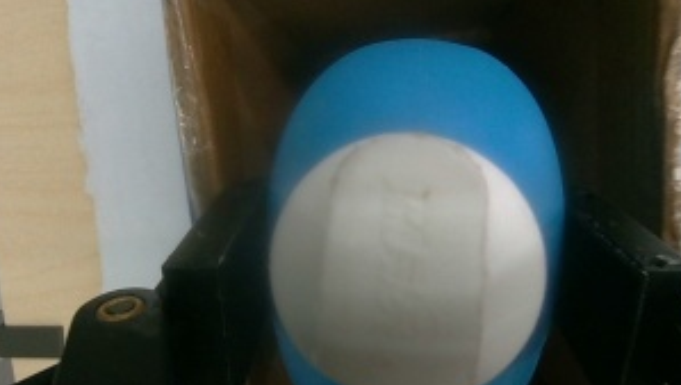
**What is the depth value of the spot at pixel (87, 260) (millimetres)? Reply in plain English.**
Depth: 307 mm.

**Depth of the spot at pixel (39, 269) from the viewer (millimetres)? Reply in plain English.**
Approximately 314 mm.

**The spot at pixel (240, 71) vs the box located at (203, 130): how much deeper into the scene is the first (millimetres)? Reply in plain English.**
About 25 mm.

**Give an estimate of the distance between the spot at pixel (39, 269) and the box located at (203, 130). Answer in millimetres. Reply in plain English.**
Looks like 266 mm.

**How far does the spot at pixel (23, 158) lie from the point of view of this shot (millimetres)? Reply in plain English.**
Approximately 308 mm.

